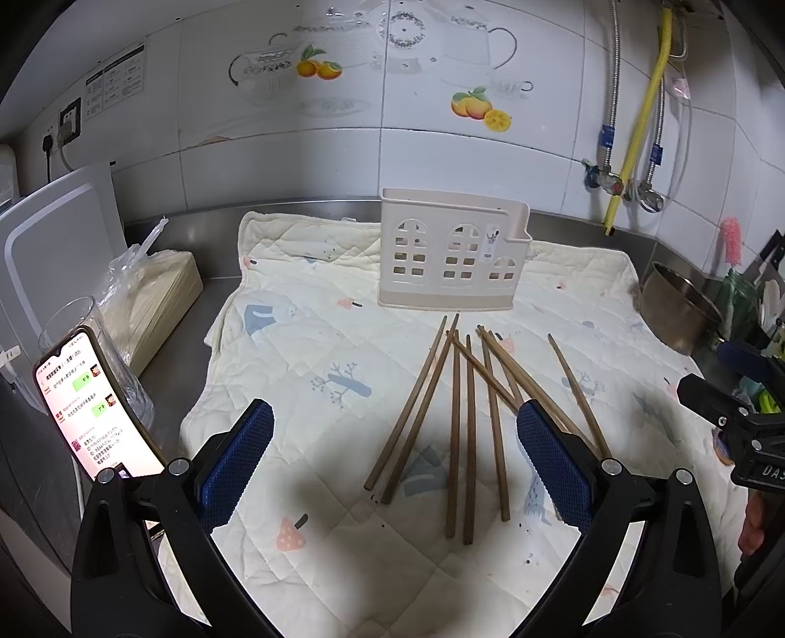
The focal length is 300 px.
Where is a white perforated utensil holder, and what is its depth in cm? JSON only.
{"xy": [454, 251], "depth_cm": 32.9}
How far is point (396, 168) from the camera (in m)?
0.392
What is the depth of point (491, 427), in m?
0.240
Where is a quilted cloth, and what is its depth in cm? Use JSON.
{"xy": [331, 561], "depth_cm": 14.3}
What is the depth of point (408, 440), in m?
0.228
